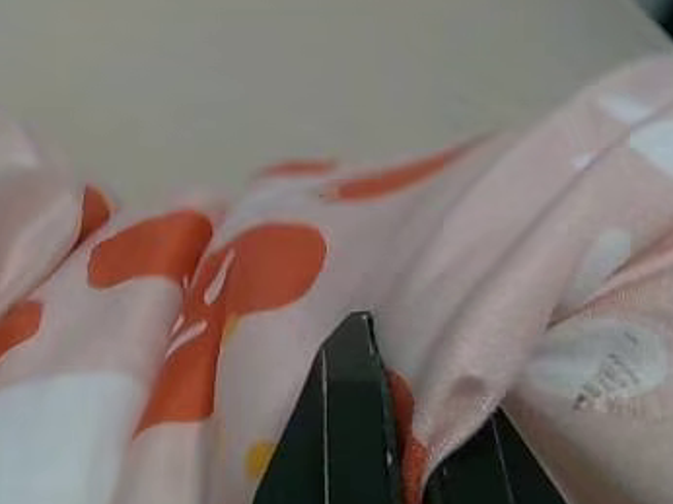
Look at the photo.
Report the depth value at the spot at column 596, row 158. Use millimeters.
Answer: About 108 mm.
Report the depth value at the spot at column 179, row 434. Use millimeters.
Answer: About 121 mm.
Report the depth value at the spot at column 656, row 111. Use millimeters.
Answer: About 114 mm.
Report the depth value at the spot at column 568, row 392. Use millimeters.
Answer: About 95 mm.
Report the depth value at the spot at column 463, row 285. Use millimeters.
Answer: About 95 mm.
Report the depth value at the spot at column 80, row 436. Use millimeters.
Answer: About 131 mm.
